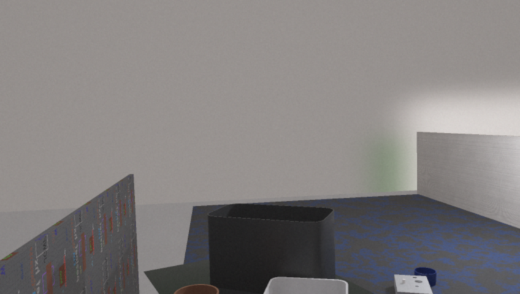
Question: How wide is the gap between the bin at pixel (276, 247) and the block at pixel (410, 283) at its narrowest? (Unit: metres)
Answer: 0.141

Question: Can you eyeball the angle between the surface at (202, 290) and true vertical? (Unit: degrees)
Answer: 0

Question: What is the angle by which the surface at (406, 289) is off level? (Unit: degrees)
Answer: 1

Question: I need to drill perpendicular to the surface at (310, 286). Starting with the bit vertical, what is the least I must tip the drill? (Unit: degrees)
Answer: 90

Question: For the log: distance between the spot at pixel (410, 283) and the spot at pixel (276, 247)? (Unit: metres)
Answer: 0.313

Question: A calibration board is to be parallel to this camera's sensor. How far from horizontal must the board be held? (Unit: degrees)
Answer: 86

